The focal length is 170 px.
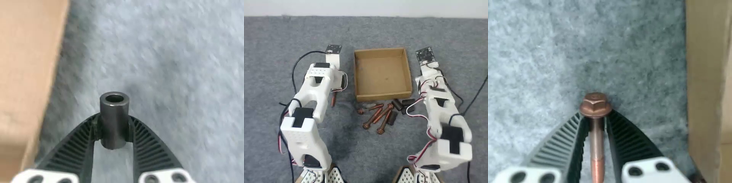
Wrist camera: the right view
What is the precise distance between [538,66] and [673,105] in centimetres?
9.4

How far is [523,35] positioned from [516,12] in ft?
0.043

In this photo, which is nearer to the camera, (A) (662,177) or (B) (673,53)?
(A) (662,177)

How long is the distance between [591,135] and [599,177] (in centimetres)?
3.8

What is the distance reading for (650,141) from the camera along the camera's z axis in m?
0.091

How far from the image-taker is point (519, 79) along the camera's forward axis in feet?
0.374

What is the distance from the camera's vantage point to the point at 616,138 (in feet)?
0.308

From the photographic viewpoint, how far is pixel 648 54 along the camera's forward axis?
0.109 m

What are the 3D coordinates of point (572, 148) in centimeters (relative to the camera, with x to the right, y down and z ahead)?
(-1.9, 2.8, 8.6)

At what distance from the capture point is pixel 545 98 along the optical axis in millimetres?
118

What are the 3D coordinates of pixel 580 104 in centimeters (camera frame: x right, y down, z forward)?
(-1.9, 0.8, 11.4)

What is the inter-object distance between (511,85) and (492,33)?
0.109 feet

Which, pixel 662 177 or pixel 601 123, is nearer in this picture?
pixel 662 177

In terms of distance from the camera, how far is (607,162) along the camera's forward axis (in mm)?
134

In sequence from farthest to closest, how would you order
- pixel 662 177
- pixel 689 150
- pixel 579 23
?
1. pixel 689 150
2. pixel 579 23
3. pixel 662 177

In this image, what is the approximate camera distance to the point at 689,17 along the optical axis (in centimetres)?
9.7

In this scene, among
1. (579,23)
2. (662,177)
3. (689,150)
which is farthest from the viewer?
(689,150)

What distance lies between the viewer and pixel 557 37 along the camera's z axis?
106 mm

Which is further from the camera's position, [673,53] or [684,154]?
[684,154]

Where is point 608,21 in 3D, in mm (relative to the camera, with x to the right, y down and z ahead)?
(-1, -42, 103)

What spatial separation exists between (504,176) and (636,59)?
0.090 m

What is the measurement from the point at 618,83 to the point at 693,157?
0.246 feet

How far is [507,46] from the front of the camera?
10.7 centimetres
